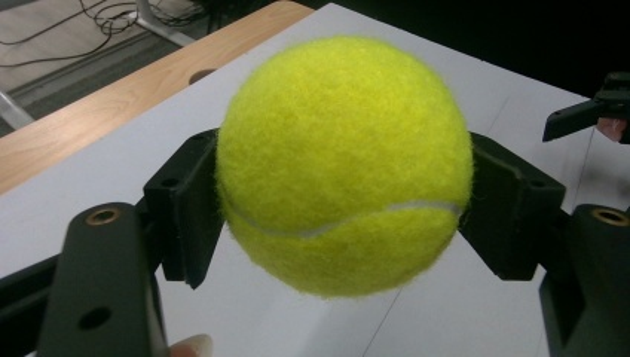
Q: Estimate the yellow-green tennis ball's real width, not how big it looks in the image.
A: Just about 2.6 inches.
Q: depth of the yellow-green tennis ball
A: It's roughly 2.7 inches from the lens.
